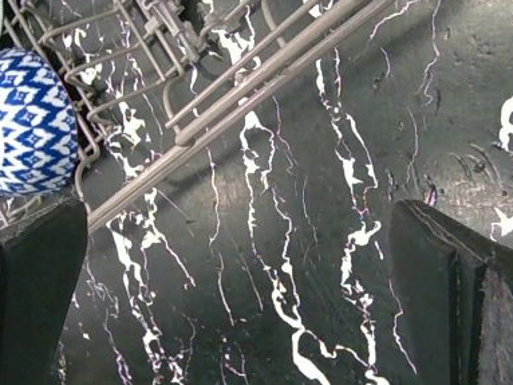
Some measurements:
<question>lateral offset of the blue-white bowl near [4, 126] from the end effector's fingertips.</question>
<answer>left: 16.7 cm</answer>
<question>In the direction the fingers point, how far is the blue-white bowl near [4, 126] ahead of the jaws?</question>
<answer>15.9 cm</answer>
